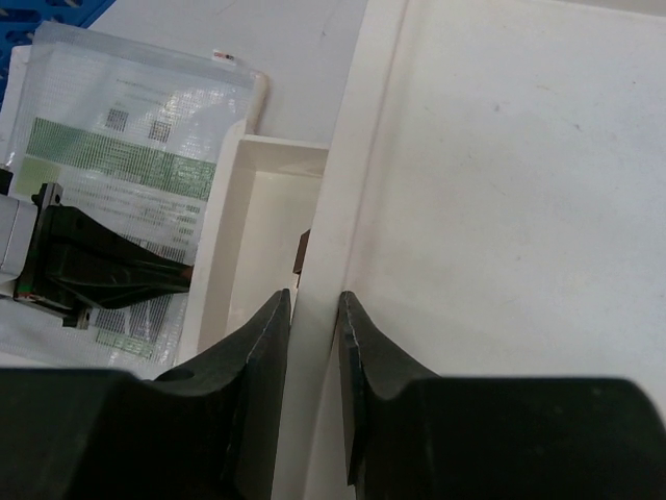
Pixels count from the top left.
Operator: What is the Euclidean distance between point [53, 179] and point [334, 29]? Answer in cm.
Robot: 32.9 centimeters.
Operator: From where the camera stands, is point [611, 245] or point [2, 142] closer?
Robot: Point [611, 245].
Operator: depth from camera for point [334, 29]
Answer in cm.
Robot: 43.2 centimeters.
